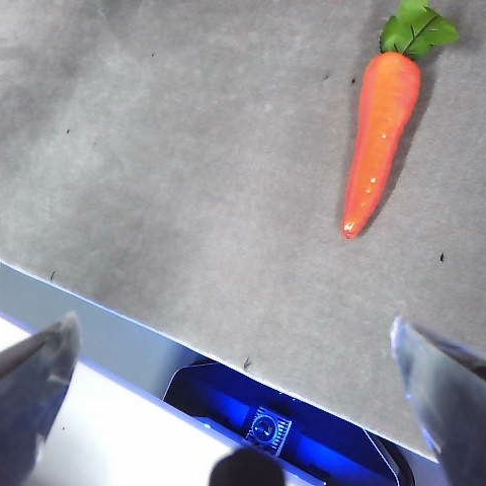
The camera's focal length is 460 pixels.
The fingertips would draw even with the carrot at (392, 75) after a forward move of twenty-four centimetres.
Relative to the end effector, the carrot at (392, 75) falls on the right.
